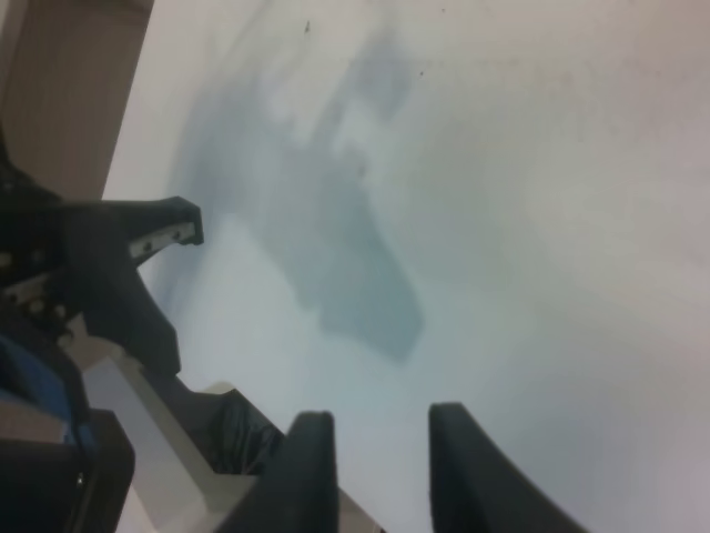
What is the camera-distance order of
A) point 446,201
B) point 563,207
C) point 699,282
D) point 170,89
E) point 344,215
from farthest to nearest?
point 170,89
point 344,215
point 446,201
point 563,207
point 699,282

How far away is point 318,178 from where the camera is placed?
39.3cm

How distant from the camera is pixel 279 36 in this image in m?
0.478

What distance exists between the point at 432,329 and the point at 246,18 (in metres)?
0.355

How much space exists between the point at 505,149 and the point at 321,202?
141 mm

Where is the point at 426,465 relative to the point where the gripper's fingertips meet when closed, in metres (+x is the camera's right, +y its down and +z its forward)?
(0.026, 0.050, 0.159)

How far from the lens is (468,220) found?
282mm

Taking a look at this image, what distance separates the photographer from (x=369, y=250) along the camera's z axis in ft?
1.107

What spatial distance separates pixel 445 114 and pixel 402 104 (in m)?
0.037

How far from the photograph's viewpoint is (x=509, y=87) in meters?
0.275

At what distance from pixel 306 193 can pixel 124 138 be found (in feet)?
1.530

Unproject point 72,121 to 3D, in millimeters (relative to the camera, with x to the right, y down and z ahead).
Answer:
(-663, -353, 1597)

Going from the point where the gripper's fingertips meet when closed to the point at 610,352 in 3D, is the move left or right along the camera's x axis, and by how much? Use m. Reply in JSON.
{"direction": "right", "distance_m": 0.079}

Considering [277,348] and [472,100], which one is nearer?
[472,100]

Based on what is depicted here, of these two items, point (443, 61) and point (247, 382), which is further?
point (247, 382)

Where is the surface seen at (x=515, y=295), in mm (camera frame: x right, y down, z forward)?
(62, 9, 254)

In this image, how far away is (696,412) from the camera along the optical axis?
19.2cm

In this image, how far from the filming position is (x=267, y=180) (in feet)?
1.478

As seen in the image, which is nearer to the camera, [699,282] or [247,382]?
[699,282]

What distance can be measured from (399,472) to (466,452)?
0.665 ft

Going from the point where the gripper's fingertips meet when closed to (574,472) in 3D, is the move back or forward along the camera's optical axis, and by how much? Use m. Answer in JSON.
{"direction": "forward", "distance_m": 0.102}

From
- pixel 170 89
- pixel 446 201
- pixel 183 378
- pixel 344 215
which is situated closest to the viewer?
pixel 446 201

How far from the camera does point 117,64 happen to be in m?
1.627

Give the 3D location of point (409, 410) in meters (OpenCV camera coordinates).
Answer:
(0.025, 0.061, 0.292)

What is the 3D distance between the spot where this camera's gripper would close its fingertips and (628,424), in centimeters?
12.0

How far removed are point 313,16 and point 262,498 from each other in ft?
1.320

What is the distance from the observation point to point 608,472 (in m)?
0.211
